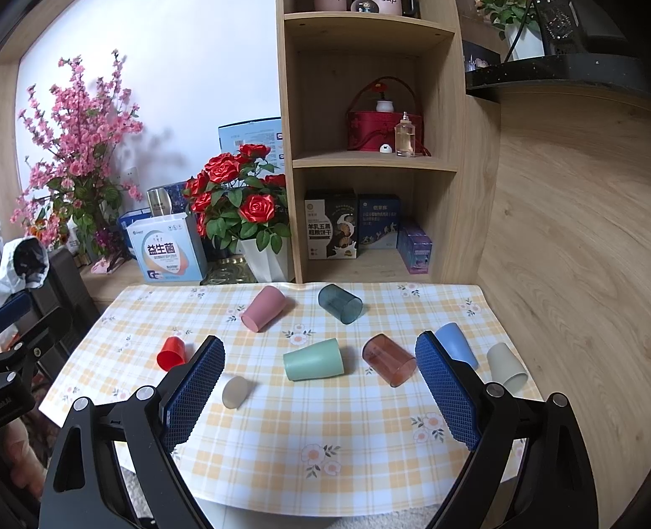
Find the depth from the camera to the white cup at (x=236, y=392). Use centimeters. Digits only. 40.4
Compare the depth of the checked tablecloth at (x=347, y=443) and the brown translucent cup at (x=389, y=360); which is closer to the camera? checked tablecloth
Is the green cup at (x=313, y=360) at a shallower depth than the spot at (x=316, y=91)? Yes.
